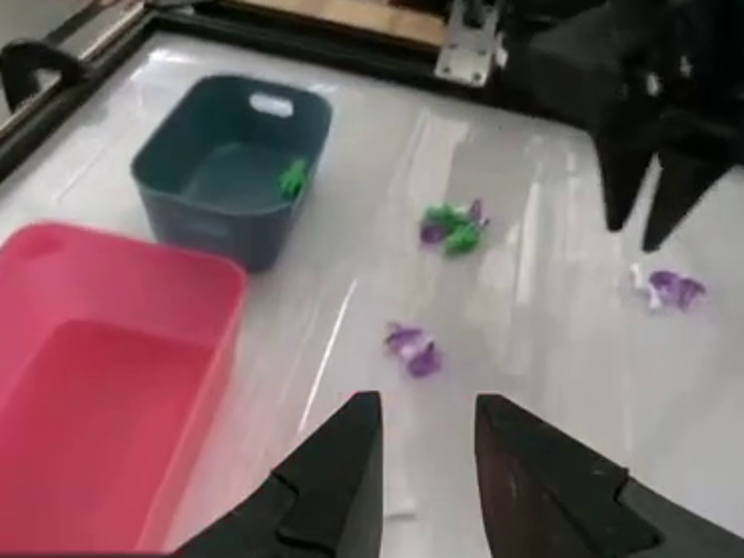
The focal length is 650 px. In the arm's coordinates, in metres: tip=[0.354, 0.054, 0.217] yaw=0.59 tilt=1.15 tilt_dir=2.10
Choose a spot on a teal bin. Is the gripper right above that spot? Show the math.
Teal bin: pixel (220, 166)
Where the gripper would land: below the image
Offset right in the image ≈ -0.103 m
Offset up in the image ≈ 0.366 m
Image right, in the arm's axes = (cos(yaw), sin(yaw)) = (cos(0.59), sin(0.59)) = (0.831, 0.556)
Image up, in the arm's axes = (-sin(yaw), cos(yaw)) = (-0.556, 0.831)
Move = offset right × image right + offset up × image up = -0.103 × (0.831, 0.556) + 0.366 × (-0.556, 0.831) = (-0.289, 0.247) m
New position = tip + move = (0.354, 0.054) + (-0.289, 0.247) = (0.065, 0.301) m
Length of the move = √((-0.289)² + 0.247²) = 0.380 m
Lined up (within 0.02 m)? 0.380 ≥ 0.02, so no
